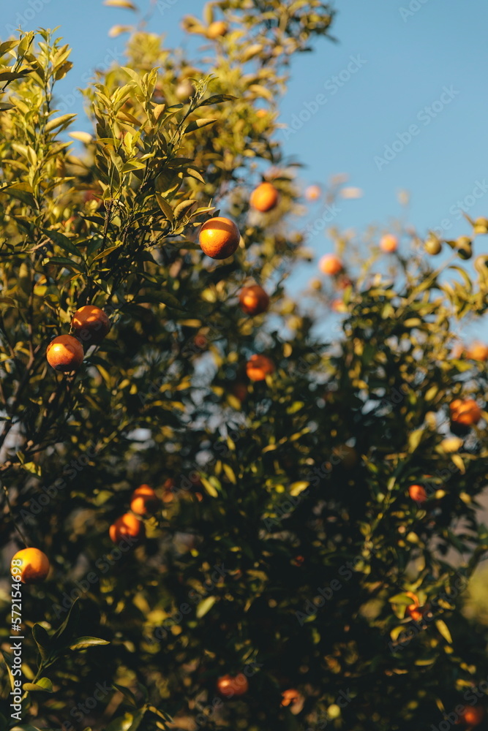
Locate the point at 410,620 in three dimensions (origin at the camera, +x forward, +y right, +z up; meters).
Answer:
(2.02, 0.66, -1.01)

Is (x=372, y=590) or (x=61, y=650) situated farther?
(x=372, y=590)

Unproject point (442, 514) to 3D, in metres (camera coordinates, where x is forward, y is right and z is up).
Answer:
(2.42, 0.94, -0.71)

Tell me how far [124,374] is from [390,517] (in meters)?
1.27

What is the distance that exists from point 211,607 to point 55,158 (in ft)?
6.09

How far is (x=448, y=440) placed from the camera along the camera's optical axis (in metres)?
2.42

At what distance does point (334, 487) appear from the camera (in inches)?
96.7

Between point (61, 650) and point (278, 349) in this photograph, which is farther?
point (278, 349)

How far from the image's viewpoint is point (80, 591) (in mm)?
2141

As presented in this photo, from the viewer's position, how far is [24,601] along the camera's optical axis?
220 cm

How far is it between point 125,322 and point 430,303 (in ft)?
4.88

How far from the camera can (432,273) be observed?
8.59 ft

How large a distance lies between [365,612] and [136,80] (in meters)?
4.05

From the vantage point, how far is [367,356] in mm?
2359

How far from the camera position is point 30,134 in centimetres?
172

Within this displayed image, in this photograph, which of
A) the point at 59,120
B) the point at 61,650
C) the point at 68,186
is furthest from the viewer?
the point at 68,186

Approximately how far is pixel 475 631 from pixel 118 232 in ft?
9.87

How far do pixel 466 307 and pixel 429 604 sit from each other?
1.38 m

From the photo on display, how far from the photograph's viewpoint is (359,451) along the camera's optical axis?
8.06ft

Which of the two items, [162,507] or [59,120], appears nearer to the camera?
[59,120]

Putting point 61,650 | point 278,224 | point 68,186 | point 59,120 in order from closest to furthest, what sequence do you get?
point 61,650
point 59,120
point 68,186
point 278,224

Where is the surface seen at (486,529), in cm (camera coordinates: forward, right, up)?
(229, 109, -74)

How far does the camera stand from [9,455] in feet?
6.23
